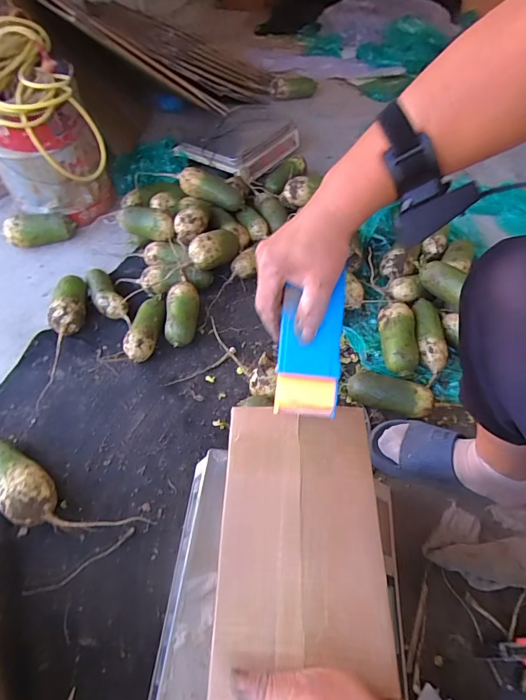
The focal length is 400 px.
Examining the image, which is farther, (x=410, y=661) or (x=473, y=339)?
(x=410, y=661)

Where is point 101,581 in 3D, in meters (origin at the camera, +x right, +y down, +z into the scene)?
(-0.241, 0.346, 0.597)

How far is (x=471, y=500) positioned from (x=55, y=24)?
4.690 feet

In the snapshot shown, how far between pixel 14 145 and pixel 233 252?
0.529 metres

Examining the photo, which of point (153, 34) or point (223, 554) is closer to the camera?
point (223, 554)

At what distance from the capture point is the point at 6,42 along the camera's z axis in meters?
0.847

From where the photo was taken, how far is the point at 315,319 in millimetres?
369

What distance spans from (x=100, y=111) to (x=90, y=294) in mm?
698

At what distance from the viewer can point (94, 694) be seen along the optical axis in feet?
1.710

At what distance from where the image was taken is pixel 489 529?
62.5 cm

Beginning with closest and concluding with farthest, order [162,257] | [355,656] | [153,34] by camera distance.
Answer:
[355,656] → [162,257] → [153,34]

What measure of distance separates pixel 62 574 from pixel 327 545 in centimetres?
46.0

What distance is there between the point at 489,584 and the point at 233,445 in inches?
17.96

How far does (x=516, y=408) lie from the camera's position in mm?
388

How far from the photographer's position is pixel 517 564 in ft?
1.847

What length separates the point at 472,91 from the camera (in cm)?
28.5

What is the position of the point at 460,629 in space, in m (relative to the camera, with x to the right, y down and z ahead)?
(0.273, 0.386, 0.552)

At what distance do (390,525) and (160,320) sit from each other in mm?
583

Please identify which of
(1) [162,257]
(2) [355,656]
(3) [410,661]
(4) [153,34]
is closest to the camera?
(2) [355,656]

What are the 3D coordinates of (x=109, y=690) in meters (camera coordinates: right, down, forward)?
(-0.202, 0.447, 0.524)

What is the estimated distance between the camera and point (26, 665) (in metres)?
0.527

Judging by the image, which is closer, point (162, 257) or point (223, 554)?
point (223, 554)

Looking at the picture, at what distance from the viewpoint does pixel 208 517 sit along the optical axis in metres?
0.556
